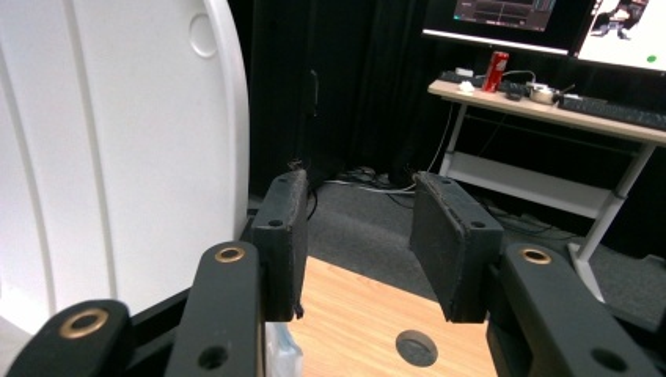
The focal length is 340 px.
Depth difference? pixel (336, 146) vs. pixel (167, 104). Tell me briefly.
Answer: Roughly 6.2 ft.
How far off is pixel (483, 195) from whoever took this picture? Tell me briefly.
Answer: 6.5 ft or so.
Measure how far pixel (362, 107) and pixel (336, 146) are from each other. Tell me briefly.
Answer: 1.0 ft or so.
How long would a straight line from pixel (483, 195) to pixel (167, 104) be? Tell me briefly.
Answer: 6.8 ft
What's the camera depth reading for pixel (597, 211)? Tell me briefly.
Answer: About 5.1 ft from the camera.
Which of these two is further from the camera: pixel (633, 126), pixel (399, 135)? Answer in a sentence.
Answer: Pixel (399, 135) is the farther one.
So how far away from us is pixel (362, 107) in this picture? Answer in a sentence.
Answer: Its depth is about 6.7 ft.
